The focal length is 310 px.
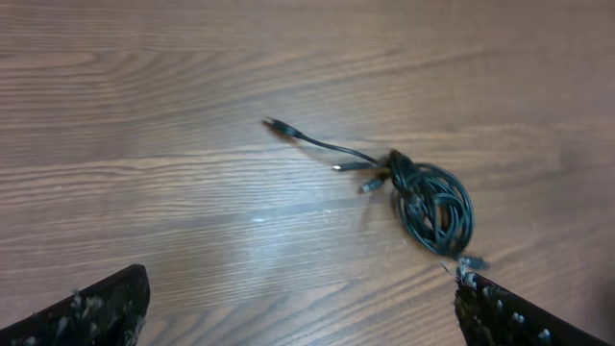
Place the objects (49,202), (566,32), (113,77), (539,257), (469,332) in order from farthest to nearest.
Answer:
(566,32), (539,257), (113,77), (49,202), (469,332)

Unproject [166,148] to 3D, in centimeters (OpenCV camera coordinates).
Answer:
(-15.1, -2.7, 33.1)

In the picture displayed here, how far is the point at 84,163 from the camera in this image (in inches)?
12.19

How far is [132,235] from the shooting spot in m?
0.305

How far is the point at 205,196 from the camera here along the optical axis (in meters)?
0.329

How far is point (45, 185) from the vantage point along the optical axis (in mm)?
298

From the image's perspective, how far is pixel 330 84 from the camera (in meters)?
0.392

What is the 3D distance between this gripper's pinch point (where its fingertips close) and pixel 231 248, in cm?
24.5

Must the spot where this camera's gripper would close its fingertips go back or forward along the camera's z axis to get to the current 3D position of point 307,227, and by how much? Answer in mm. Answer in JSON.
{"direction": "forward", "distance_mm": 251}

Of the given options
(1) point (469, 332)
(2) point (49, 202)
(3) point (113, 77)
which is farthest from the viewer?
(3) point (113, 77)

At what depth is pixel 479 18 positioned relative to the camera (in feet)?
1.564

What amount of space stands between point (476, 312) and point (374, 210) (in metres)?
0.285

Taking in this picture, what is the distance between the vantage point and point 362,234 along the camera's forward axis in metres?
0.359

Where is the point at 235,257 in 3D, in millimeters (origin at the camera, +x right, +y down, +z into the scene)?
(-75, 86, 322)

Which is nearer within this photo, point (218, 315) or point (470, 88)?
point (218, 315)

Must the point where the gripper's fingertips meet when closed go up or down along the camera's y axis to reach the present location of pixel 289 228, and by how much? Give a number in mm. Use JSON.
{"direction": "down", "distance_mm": 26}

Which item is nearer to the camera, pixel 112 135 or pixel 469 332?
pixel 469 332

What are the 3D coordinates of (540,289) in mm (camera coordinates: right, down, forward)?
(297, 149, 396)

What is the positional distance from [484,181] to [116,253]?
1.443 feet

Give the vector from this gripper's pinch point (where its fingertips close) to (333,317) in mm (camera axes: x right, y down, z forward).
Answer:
(28, 120, 236)

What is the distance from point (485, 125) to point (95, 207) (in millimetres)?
485

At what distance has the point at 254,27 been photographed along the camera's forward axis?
386 mm

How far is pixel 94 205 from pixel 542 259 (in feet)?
1.752

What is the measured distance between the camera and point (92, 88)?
0.327 metres

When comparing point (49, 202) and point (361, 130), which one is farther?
point (361, 130)

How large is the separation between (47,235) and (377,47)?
428 millimetres

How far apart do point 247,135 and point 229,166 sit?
0.135 feet
